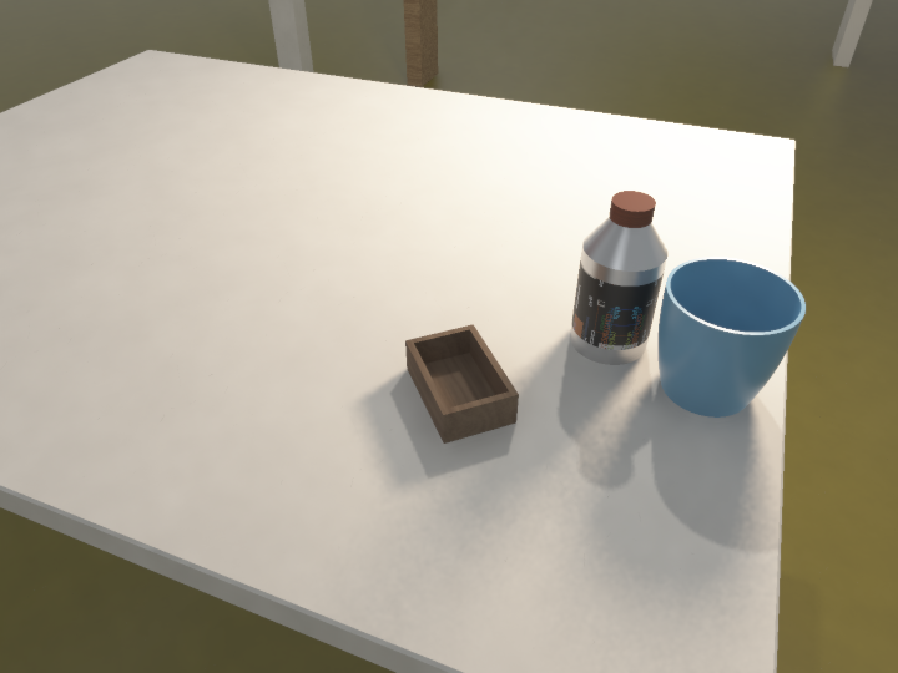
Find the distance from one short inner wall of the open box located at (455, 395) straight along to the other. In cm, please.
7.2 centimetres
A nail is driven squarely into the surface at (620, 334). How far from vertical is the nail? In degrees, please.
90°
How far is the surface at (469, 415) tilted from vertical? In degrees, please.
1°
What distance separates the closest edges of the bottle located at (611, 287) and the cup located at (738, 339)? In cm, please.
0.8 centimetres
